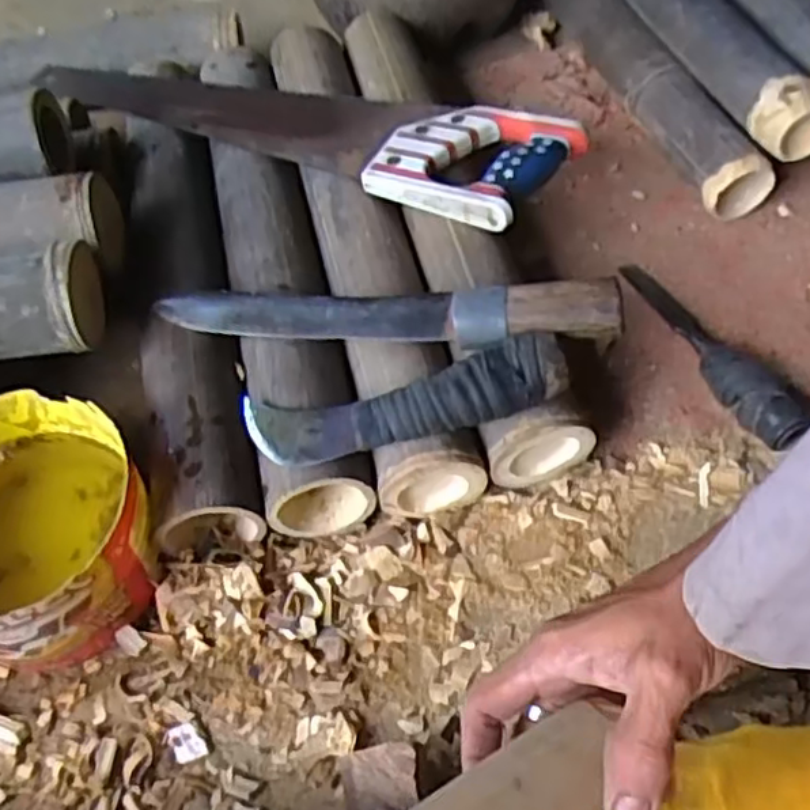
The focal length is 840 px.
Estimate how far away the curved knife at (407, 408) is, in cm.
53.9
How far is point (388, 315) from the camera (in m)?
0.56
